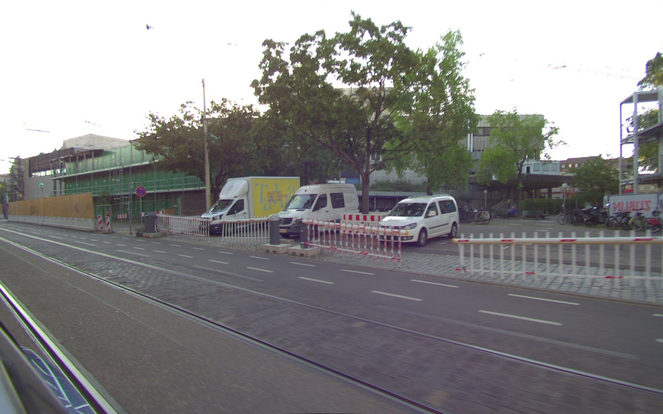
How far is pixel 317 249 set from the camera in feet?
38.5

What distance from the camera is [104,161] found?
42895 millimetres

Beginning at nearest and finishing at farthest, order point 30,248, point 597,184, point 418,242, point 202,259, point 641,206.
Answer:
point 202,259 < point 418,242 < point 30,248 < point 641,206 < point 597,184

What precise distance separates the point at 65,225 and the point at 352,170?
94.4 feet

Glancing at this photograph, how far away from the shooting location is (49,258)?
11.2 metres

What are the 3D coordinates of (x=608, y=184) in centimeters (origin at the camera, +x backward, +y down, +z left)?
(-3048, -187, -2493)

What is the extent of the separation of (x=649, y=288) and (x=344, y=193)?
43.0ft

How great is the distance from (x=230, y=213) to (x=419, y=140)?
10959mm

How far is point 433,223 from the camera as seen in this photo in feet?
43.3

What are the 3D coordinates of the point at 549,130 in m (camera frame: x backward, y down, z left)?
(-33.42, -7.06, -21.62)

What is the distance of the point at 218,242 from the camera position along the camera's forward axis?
55.4ft

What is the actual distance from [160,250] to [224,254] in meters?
3.21

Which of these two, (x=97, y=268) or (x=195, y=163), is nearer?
(x=97, y=268)

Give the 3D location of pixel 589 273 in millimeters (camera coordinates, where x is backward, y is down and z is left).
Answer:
(-8010, 1526, -6118)

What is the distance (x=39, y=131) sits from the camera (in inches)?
1094

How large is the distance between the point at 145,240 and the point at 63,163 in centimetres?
4066

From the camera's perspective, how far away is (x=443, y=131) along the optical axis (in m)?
16.0

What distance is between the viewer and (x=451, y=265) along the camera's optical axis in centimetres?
935

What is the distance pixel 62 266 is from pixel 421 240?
11094 millimetres

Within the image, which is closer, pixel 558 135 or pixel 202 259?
pixel 202 259

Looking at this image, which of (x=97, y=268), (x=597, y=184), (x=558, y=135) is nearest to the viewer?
(x=97, y=268)

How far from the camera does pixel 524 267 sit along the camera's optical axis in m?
8.87

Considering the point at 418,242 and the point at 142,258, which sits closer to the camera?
the point at 142,258
